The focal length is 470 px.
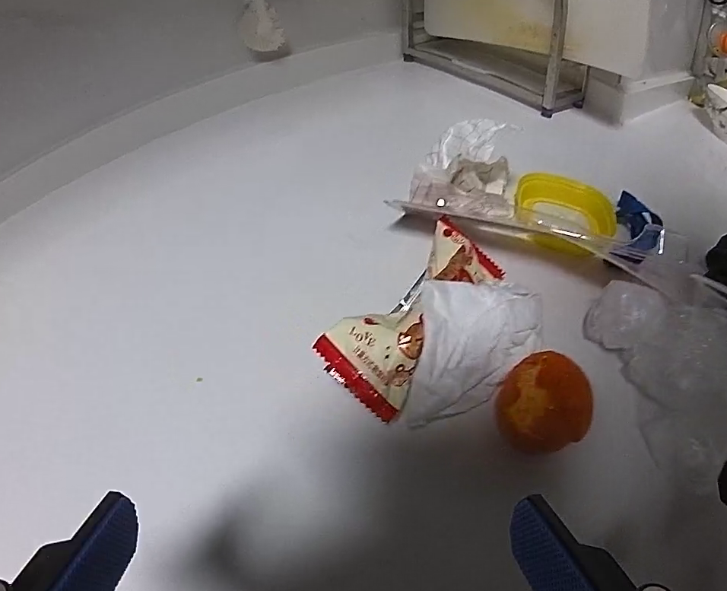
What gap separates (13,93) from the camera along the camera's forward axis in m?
0.301

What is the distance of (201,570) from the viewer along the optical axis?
15.3 centimetres

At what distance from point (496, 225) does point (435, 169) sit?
0.056m

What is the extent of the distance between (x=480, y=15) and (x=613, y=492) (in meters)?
0.477

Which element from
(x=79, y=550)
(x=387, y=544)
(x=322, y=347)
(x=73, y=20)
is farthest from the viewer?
(x=73, y=20)

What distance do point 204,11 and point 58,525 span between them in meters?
0.446

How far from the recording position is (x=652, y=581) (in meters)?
0.143

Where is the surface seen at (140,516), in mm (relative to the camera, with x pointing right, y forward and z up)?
(-97, 168, -94)

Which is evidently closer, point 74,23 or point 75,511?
point 75,511

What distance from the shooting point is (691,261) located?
0.286 meters

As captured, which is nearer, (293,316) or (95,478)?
(95,478)

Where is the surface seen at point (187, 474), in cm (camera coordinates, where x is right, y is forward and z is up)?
(-7.8, 18.4, -7.7)

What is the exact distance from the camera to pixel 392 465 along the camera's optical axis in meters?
0.188

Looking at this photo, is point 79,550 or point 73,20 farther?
point 73,20

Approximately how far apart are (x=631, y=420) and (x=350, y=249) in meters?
0.187

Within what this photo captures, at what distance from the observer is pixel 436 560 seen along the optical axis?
158 millimetres

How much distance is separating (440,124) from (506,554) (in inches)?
14.32

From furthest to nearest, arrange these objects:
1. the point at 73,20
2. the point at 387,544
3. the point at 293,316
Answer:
the point at 73,20
the point at 293,316
the point at 387,544

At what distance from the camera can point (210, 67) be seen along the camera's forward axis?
0.420 metres

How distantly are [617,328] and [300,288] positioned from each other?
6.85 inches

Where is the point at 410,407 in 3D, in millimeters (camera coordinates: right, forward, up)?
(19, 184, -45)

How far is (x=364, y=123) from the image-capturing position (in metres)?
0.413

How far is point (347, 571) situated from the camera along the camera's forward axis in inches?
6.12
